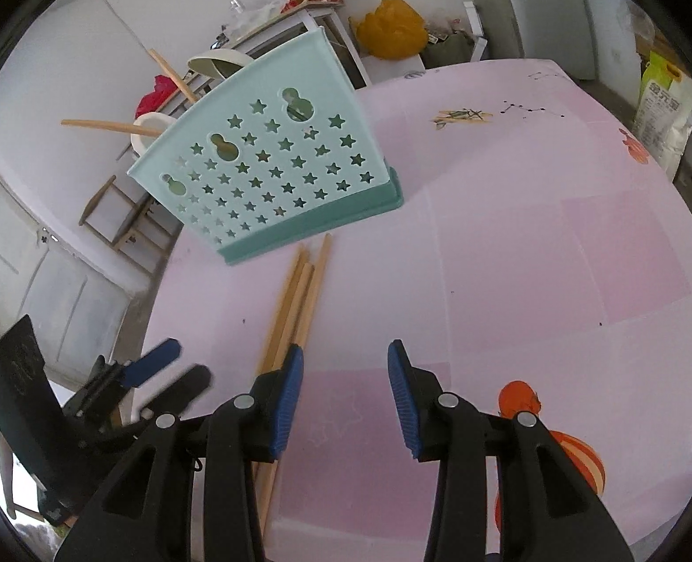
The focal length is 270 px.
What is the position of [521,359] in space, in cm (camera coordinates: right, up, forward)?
(9.0, -4.0, 11.4)

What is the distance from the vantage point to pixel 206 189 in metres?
0.185

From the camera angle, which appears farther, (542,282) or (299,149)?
(299,149)

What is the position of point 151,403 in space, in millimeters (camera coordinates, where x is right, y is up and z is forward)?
(-108, -68, 111)

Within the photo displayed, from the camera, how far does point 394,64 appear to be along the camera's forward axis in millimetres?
1187

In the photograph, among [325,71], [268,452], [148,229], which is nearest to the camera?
[268,452]

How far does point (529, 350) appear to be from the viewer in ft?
0.375

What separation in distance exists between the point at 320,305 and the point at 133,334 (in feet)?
5.793

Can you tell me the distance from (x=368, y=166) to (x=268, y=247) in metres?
0.118

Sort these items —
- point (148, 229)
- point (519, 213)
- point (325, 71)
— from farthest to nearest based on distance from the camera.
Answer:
1. point (148, 229)
2. point (519, 213)
3. point (325, 71)

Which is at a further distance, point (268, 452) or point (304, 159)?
point (304, 159)

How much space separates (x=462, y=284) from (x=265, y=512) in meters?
0.190

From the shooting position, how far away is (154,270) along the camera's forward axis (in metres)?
1.549

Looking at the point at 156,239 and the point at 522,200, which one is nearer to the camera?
the point at 522,200

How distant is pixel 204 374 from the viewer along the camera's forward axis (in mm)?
142

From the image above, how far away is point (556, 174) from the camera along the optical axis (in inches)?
6.11

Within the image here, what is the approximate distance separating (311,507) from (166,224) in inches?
82.82

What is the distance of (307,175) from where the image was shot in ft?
0.601

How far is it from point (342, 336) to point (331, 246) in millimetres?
78

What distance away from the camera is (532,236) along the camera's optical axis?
14.4cm

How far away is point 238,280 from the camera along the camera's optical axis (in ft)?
0.802

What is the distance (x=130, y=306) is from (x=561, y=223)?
2.218 m

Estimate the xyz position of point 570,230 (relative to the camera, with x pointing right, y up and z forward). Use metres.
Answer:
(0.148, 0.034, 0.132)
